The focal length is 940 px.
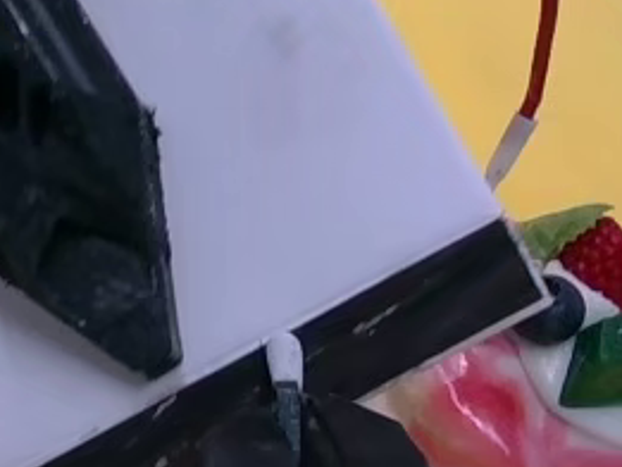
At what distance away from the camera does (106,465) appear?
10.7cm

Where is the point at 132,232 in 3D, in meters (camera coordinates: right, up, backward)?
(-0.021, 0.000, -0.109)

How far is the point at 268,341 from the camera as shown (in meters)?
0.108

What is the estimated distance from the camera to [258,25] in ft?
0.401

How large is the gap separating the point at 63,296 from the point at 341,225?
0.034 m

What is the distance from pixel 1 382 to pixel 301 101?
0.051 meters

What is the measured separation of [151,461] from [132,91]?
4.5cm

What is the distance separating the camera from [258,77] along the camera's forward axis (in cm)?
12.0

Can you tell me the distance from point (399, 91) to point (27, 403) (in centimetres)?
5.9

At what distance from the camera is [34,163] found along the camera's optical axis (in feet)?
0.359

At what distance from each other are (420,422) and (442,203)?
0.082 m

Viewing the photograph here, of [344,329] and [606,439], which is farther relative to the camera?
[606,439]

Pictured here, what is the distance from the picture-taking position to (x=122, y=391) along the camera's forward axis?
0.108 m

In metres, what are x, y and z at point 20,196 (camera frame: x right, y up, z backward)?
(-0.035, 0.004, -0.108)

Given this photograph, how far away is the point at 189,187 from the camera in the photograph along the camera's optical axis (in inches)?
4.54

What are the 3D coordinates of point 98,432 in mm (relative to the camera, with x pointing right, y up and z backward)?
(-25, -24, -107)

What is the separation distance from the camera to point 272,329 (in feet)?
0.358

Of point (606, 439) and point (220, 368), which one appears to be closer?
point (220, 368)

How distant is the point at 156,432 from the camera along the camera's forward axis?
0.351ft

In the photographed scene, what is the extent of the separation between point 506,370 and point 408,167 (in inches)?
3.30

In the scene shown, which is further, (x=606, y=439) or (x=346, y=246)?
(x=606, y=439)
